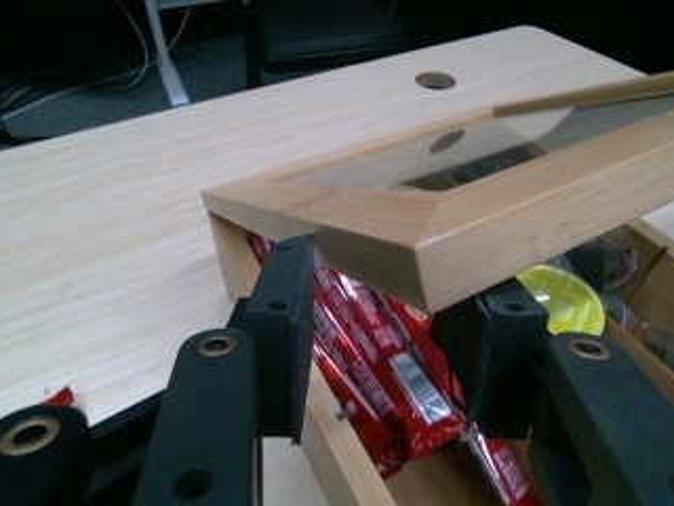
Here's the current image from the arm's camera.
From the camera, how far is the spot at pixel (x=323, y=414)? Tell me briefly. The depth is 19 cm.
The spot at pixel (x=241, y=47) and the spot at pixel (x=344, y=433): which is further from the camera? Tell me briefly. Probably the spot at pixel (x=241, y=47).
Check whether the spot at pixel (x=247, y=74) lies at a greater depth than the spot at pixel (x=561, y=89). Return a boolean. True
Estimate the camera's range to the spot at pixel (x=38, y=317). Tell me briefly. Roughly 31 cm.
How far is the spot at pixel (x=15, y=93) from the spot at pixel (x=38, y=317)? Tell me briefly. 201 cm
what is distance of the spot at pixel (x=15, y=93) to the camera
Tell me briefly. Depth: 184 cm.
